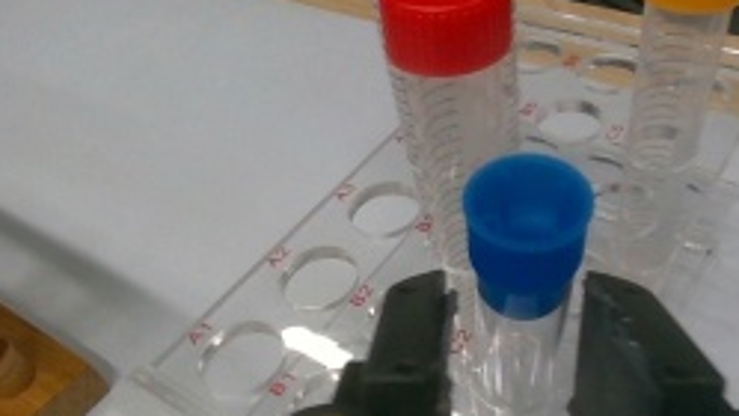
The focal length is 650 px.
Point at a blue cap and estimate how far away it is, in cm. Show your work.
Position in the image: (526, 191)
Edge pixels: (528, 156), (528, 316)
Span in the image = 316 - 156 = 160 px
Physical span: about 1.8 cm
Distance from the camera = focal length * physical span / span in the image = 650 * 1.8 / 160 = 7.3 cm
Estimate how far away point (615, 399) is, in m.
0.083
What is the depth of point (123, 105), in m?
0.326
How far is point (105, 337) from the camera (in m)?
0.229
